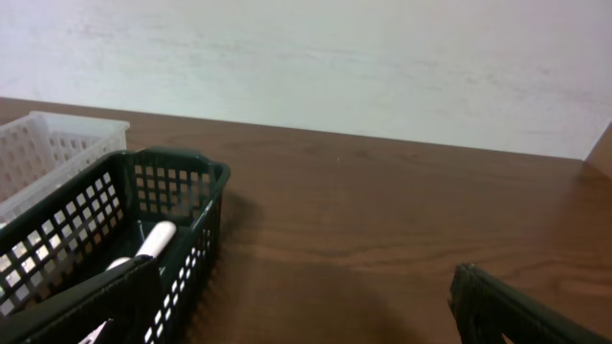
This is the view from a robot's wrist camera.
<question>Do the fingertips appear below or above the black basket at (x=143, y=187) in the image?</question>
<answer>below</answer>
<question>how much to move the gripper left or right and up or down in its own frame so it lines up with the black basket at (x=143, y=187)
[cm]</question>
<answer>17 left, then 8 down</answer>
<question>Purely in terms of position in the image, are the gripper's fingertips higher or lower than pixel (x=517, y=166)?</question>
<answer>lower</answer>
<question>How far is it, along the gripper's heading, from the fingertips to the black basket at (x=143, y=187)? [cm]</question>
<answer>22</answer>
